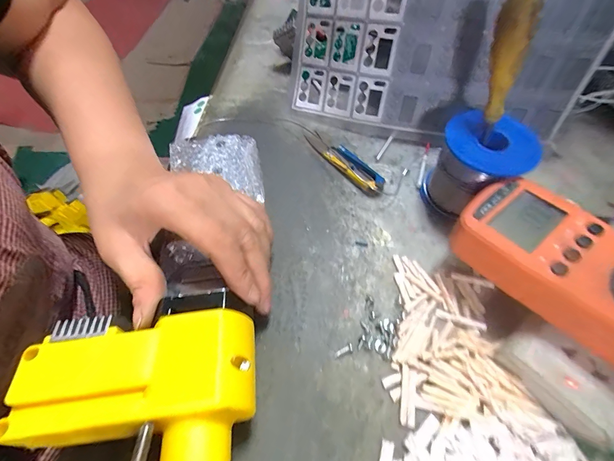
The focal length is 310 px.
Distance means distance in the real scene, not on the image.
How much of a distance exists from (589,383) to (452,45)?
250 mm

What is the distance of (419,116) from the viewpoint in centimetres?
29.7

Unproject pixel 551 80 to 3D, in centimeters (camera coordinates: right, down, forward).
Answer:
(20.7, -12.7, 26.1)

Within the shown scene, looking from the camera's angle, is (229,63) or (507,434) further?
(229,63)

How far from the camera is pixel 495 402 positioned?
0.608ft

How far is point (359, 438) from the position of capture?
7.10 inches

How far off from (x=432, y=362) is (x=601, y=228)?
0.13 m

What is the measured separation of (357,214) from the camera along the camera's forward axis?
0.27 meters

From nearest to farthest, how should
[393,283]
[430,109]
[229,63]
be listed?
[393,283], [430,109], [229,63]

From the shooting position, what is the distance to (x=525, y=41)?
186mm

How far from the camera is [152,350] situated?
160 millimetres

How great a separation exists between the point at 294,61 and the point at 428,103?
0.471 feet

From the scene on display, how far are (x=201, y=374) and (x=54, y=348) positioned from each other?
0.08m

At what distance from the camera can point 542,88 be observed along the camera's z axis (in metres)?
0.27

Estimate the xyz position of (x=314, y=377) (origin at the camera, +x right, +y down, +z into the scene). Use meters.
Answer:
(0.005, 0.094, 0.198)

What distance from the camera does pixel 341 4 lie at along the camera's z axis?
0.905 feet

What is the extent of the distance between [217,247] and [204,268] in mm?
45

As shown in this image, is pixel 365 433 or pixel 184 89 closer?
pixel 365 433

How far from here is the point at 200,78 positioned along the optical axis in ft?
6.47

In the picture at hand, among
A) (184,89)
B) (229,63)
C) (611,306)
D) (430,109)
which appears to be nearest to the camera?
(611,306)

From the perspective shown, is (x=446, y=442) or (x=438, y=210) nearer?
(x=446, y=442)

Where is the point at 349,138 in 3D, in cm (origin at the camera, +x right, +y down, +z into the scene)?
(4.4, -9.5, 31.9)

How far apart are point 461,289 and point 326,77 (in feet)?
0.76
